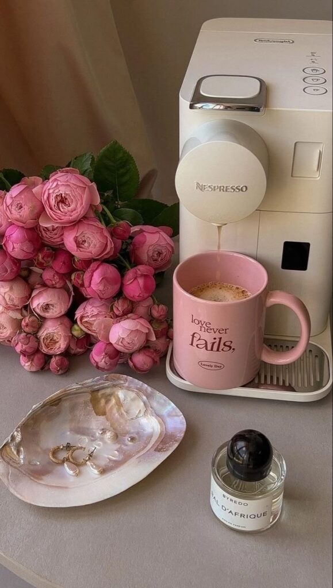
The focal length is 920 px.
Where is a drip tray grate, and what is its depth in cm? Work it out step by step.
Location: (294, 371)
Opposite edges: (244, 386), (328, 366)
Apparent size = sqrt((328 - 244)^2 + (386 - 366)^2) = 86 px
Real size ≈ 8.1 cm
Depth = focal length * real size / apparent size = 920 * 8.1 / 86 = 86.7 cm
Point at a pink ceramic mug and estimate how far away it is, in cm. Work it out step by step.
Location: (226, 324)
Opposite edges: (221, 251), (232, 387)
Apparent size = sqrt((232 - 221)^2 + (387 - 251)^2) = 136 px
Real size ≈ 12.1 cm
Depth = focal length * real size / apparent size = 920 * 12.1 / 136 = 81.9 cm
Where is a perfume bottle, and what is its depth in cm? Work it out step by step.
Location: (247, 483)
Opposite edges: (247, 531), (248, 429)
Apparent size = sqrt((248 - 247)^2 + (531 - 429)^2) = 102 px
Real size ≈ 8.0 cm
Depth = focal length * real size / apparent size = 920 * 8.0 / 102 = 72.2 cm
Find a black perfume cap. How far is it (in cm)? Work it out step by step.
Location: (249, 456)
Opposite edges: (248, 429), (250, 481)
Apparent size = sqrt((250 - 248)^2 + (481 - 429)^2) = 52 px
Real size ≈ 4.0 cm
Depth = focal length * real size / apparent size = 920 * 4.0 / 52 = 70.8 cm
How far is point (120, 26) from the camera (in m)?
1.057
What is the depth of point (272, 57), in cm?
81.0
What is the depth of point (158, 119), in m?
1.114
